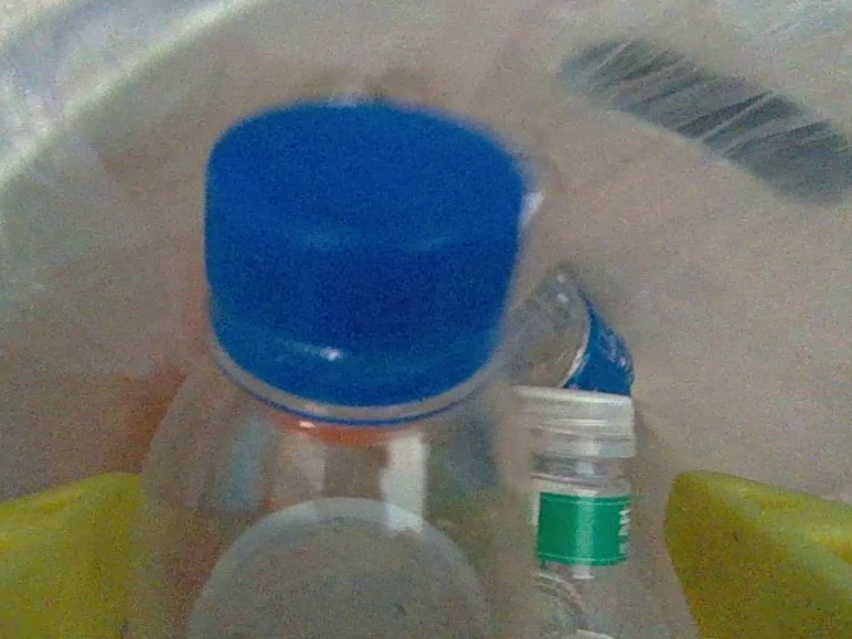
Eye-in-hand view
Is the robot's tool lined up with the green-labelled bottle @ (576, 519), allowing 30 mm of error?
no
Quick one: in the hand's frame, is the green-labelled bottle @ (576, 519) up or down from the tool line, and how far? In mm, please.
Move the gripper 64 mm down.
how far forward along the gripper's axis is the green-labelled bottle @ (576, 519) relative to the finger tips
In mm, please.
Roughly 53 mm ahead of the tips.
